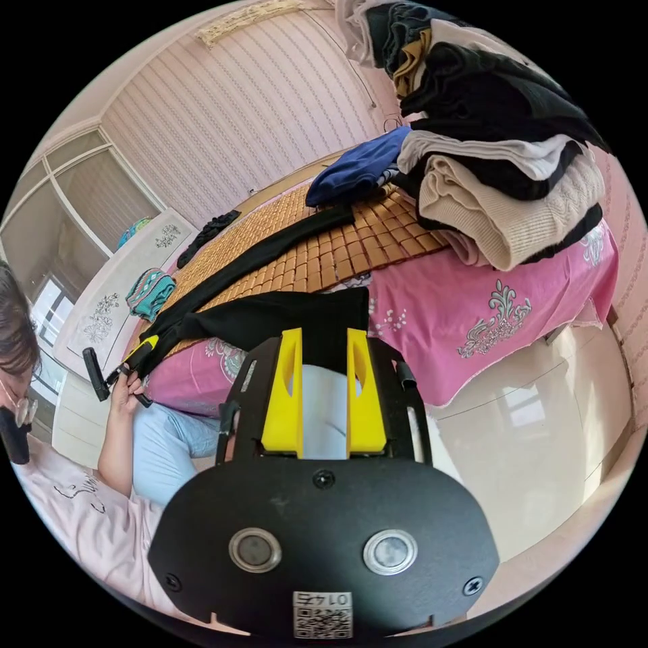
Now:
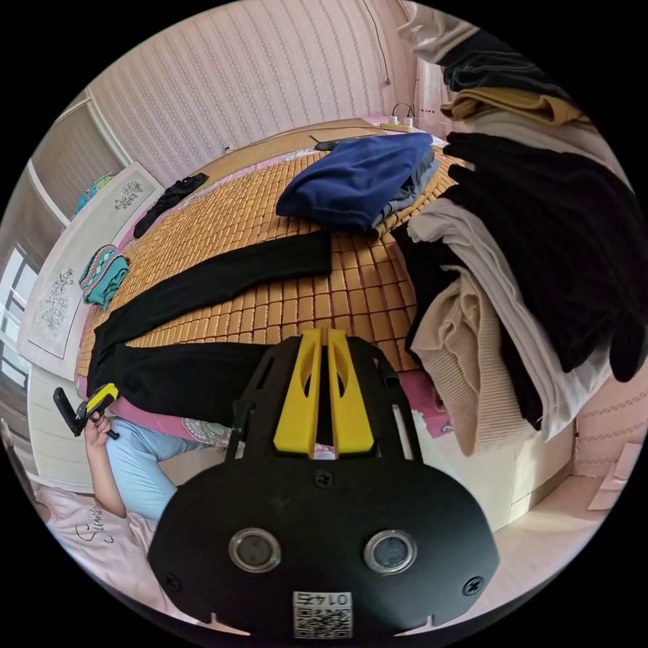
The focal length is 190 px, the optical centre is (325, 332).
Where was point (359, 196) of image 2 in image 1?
[363, 167]
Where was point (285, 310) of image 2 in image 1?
[321, 249]
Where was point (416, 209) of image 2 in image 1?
hidden
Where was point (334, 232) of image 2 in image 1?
[353, 204]
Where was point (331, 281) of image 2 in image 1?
[356, 225]
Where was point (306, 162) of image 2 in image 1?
hidden
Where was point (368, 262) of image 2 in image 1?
[381, 209]
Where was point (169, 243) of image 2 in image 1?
[214, 257]
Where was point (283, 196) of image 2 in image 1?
[309, 192]
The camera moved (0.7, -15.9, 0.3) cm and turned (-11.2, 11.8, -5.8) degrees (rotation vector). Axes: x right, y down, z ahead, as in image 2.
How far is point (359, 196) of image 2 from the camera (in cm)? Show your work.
Match in image 1: (363, 167)
Lens distortion: too large to triangulate
Depth by eye ≈ 21.0 cm
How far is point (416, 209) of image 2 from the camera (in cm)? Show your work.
Match in image 1: hidden, so can't triangulate
Depth by eye ≈ 27.7 cm
